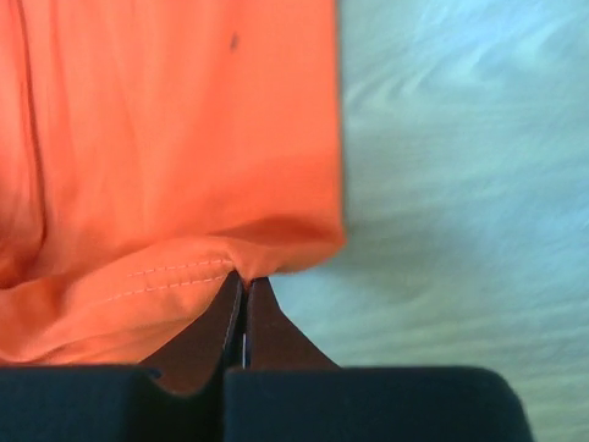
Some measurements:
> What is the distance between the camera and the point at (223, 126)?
0.194 m.
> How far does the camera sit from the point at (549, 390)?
0.193 m.
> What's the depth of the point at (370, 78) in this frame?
0.182 m.
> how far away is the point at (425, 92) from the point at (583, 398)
0.134 m.
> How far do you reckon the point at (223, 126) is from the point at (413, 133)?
0.075 m.
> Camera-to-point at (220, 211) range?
0.202 m.
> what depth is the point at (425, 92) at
0.180 m.
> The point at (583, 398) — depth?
0.191 m.
